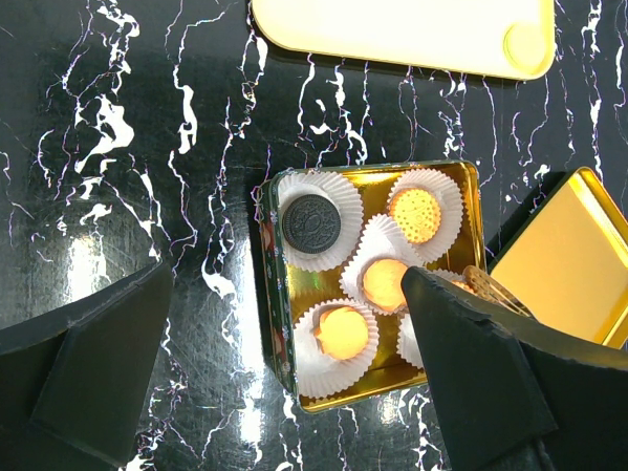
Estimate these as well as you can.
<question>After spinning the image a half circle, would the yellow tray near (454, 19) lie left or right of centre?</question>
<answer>left</answer>
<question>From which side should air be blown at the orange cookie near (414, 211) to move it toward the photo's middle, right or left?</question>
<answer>right</answer>
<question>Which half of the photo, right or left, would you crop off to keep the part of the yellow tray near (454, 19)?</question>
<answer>left</answer>
